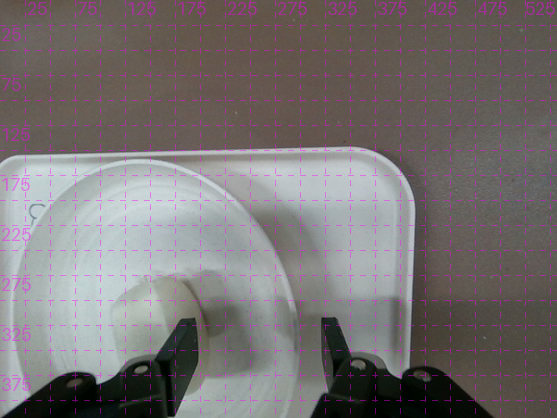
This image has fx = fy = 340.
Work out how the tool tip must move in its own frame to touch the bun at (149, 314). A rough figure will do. 6 centimetres to the left, 0 centimetres up and 2 centimetres forward
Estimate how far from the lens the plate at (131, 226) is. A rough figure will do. around 22 centimetres
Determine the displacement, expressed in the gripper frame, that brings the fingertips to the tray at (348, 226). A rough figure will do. 5 centimetres to the right, 5 centimetres up and 3 centimetres forward
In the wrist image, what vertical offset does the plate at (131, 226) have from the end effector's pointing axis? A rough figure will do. 4 centimetres up
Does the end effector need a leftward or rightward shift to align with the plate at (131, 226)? left
